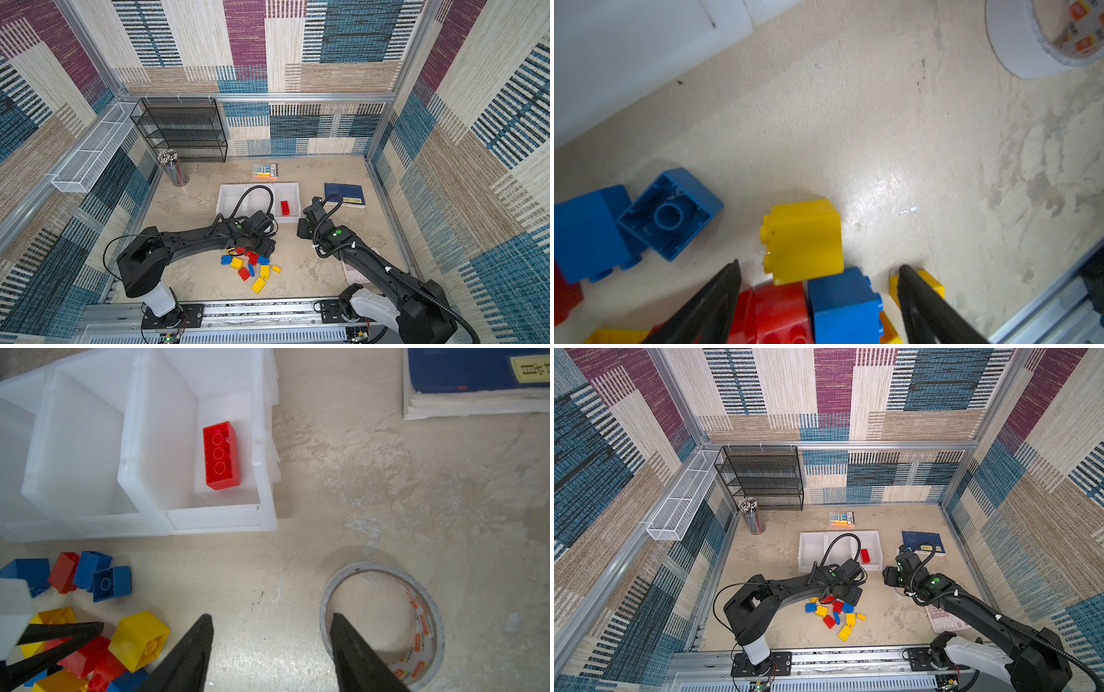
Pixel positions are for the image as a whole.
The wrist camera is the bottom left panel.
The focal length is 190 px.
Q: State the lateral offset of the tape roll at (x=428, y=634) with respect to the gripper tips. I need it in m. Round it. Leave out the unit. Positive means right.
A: 0.12
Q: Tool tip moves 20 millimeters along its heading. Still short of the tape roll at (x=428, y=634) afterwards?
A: Yes.
